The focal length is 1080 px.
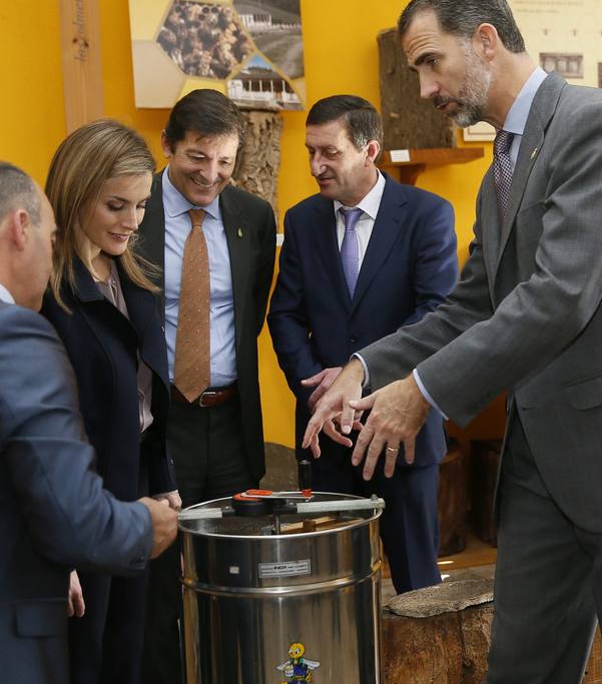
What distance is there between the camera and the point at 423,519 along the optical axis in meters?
3.22

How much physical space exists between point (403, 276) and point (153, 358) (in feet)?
3.63

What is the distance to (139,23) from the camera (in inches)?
172

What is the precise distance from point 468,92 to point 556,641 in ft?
3.76

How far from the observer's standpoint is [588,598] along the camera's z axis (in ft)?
7.42

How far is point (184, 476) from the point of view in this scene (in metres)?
3.00

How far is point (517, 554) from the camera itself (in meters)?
2.24

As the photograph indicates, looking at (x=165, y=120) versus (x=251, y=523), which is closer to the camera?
(x=251, y=523)

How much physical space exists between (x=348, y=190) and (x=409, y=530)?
1.05m

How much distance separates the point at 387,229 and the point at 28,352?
76.1 inches

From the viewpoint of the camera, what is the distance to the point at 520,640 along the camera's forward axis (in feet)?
7.33

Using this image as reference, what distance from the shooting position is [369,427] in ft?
6.82

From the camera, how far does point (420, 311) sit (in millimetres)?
3210

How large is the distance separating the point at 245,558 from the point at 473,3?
3.91 feet

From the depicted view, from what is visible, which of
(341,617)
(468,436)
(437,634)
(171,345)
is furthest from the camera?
(468,436)

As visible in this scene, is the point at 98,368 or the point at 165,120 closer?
the point at 98,368

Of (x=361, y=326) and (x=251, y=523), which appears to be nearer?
(x=251, y=523)

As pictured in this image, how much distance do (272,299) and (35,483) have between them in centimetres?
201

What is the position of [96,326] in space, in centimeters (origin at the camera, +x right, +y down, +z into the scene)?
(-43, -3, 226)

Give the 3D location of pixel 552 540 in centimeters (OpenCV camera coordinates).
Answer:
(51, 40, 218)

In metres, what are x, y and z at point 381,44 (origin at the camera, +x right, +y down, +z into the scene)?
(0.35, -1.31, 4.78)

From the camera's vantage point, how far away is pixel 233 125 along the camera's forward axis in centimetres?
304

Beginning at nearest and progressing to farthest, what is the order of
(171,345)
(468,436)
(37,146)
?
(171,345), (37,146), (468,436)
